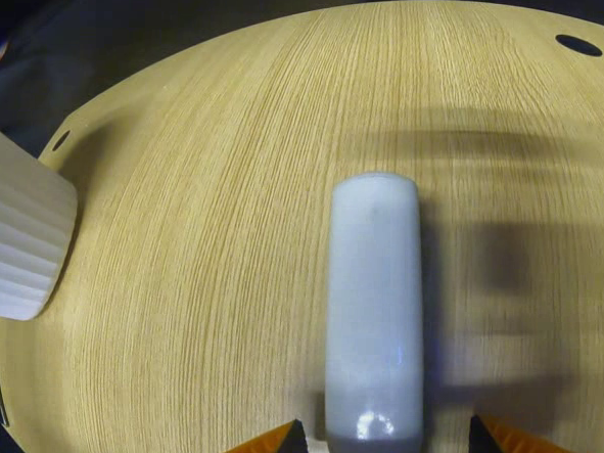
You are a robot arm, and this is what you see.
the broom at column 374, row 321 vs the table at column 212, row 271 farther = table
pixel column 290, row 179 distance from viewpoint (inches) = 8.3
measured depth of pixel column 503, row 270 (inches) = 5.6
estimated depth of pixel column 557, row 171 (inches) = 6.2
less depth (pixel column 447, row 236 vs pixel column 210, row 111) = pixel column 447, row 236
